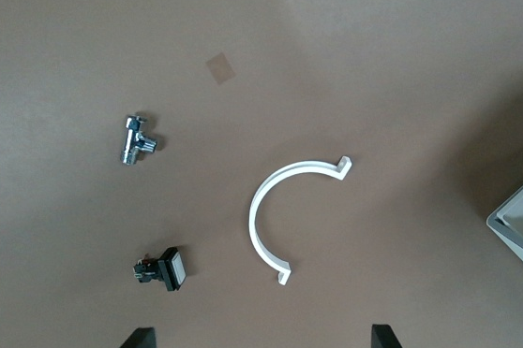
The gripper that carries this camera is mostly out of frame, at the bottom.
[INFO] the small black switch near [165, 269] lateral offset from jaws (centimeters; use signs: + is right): -15.1
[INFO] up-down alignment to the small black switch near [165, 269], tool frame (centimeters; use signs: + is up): -6.1
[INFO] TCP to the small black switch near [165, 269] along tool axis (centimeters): 30.3
